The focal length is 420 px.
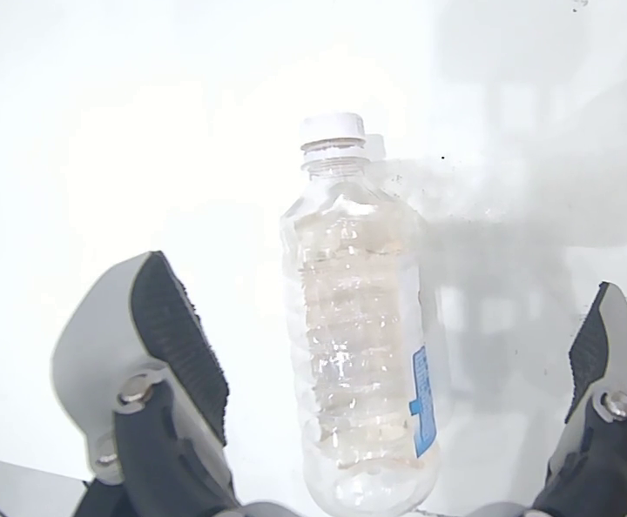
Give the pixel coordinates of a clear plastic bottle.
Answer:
(360,335)

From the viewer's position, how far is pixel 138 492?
0.077 m

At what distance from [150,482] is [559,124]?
0.220 metres

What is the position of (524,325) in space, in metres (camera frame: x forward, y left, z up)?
(0.209, -0.113, -0.036)

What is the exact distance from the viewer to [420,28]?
20.7cm

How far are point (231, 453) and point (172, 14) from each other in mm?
259

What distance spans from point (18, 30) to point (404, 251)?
27.0cm

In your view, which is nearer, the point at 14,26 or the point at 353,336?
the point at 353,336

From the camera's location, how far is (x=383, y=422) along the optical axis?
0.176m

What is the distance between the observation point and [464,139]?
0.207 metres

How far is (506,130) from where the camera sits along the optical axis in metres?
0.201

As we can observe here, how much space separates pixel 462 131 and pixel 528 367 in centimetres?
13.2

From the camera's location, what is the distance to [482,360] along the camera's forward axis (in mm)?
217

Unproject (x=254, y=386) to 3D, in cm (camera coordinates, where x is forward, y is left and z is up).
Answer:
(25.7, 3.5, -7.6)

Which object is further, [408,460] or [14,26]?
[14,26]

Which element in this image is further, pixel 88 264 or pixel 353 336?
pixel 88 264

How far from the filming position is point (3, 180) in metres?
0.286

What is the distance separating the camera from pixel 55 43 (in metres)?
0.265
